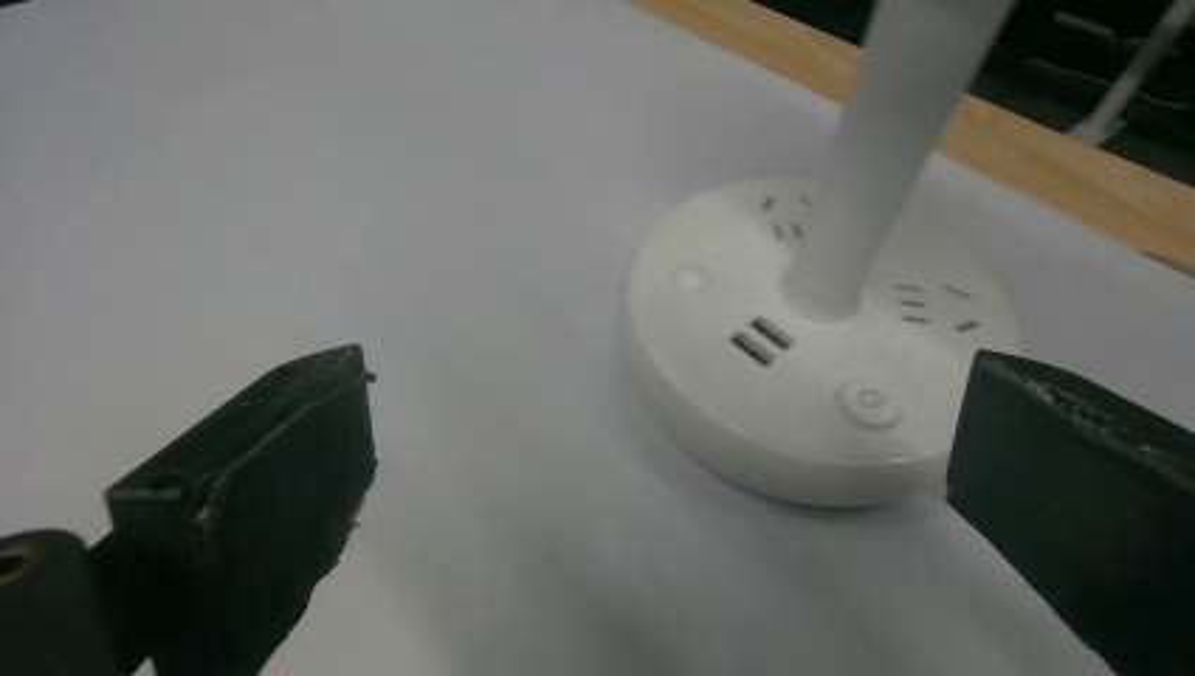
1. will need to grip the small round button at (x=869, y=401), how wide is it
~1.5 centimeters.
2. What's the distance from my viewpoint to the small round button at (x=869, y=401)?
~16.2 centimeters.
